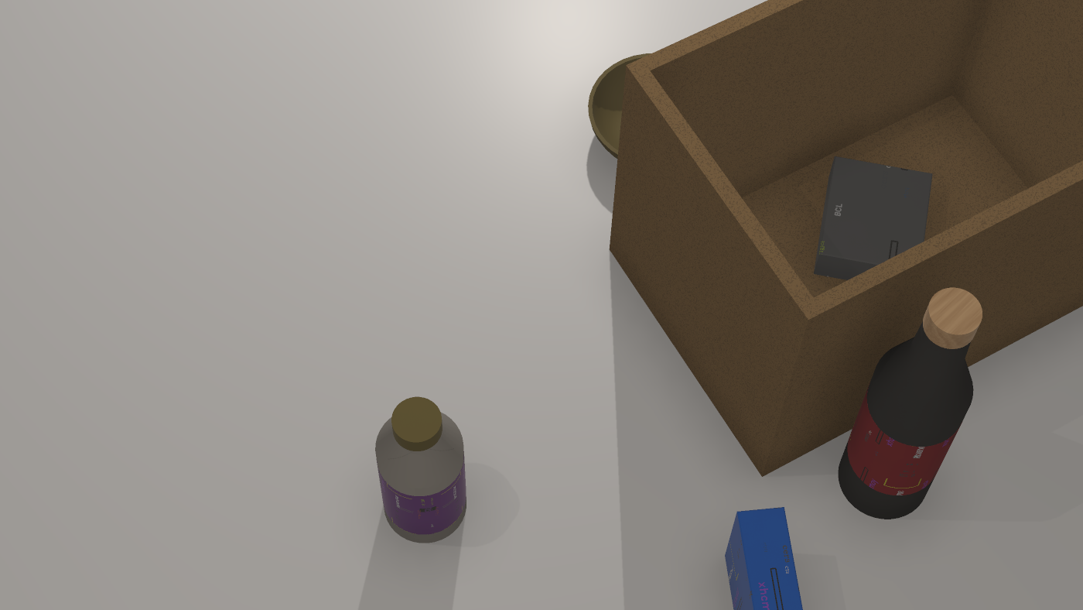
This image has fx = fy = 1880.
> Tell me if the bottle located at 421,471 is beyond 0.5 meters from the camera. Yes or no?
Yes
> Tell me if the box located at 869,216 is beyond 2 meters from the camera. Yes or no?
No
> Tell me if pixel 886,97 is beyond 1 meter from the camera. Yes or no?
Yes
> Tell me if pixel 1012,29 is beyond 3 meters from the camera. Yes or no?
No
